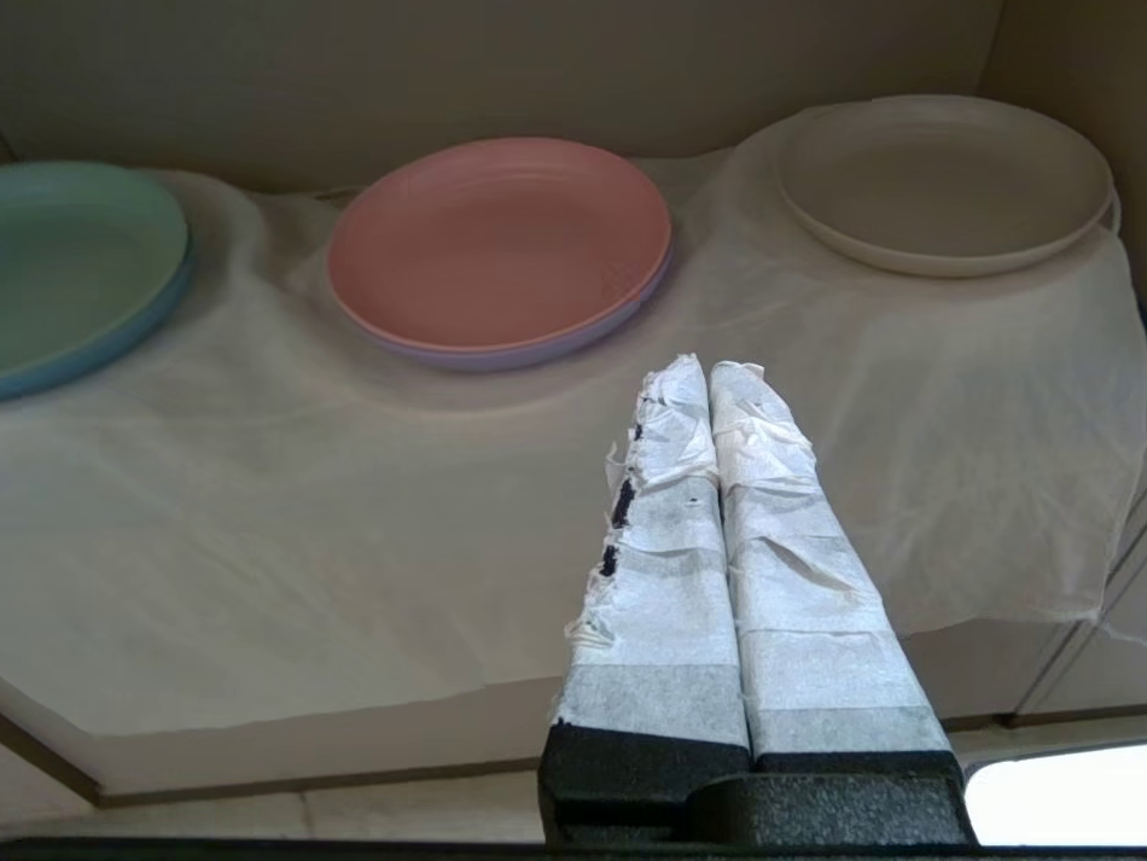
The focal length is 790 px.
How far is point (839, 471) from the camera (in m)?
0.43
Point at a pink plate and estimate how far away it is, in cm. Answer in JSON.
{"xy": [498, 240], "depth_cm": 48.1}
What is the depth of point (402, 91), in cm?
60.1
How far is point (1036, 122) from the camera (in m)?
0.52
